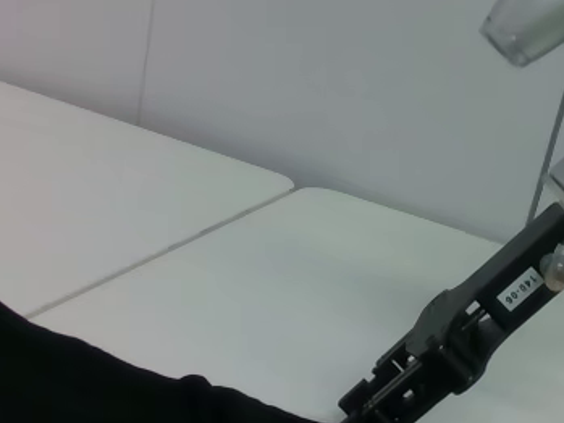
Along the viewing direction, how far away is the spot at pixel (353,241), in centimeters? The depth is 76.8 centimeters.
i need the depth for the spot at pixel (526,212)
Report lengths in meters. The camera is 0.831 meters from the spot at pixel (526,212).
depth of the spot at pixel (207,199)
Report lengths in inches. 31.2 inches from the camera.
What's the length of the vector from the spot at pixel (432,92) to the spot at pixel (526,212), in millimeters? Roughly 130 millimeters.
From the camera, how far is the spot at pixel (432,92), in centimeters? It's about 84.1 centimeters away.
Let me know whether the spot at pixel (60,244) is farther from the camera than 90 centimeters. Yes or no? no
